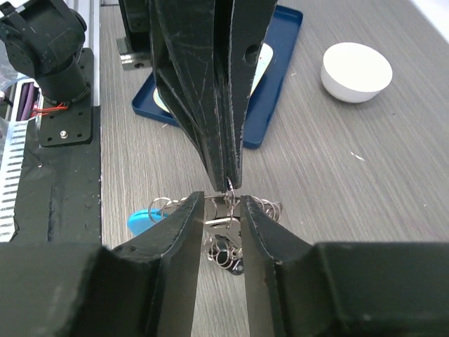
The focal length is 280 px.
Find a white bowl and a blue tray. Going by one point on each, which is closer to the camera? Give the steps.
White bowl: pixel (356, 71), depth ~ 46.9 cm
Blue tray: pixel (285, 22), depth ~ 55.8 cm
Compare the depths: 46.9 < 55.8
Answer: white bowl
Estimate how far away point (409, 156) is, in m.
0.421
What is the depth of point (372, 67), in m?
0.455
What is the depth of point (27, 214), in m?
0.335
